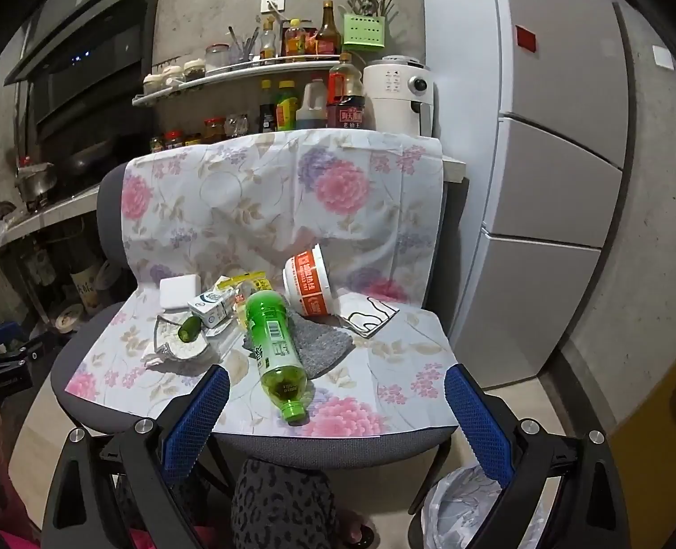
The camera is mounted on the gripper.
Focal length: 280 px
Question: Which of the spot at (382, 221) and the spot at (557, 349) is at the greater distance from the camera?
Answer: spot at (557, 349)

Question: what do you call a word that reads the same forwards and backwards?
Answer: It's called a palindrome.

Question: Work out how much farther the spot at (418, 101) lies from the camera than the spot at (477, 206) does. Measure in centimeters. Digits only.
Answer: 14.2

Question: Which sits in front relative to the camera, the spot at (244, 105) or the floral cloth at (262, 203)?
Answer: floral cloth at (262, 203)

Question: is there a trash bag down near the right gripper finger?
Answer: Yes, there's a clear plastic bag in a bin by the right finger.

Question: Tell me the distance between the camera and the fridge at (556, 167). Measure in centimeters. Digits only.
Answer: 44.4

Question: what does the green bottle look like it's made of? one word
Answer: Plastic

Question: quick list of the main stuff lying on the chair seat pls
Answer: bottle, paper cup, grey rag, small carton, white box, crumpled wrappers

